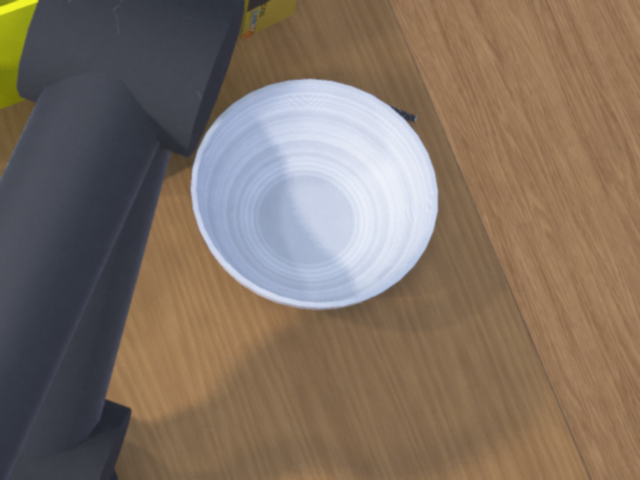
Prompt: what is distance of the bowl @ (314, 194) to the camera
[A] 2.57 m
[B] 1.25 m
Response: B

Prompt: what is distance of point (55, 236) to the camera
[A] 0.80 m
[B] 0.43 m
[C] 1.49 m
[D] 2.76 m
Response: A

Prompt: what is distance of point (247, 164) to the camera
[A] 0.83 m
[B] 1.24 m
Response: B

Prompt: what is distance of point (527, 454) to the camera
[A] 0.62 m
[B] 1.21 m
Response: B

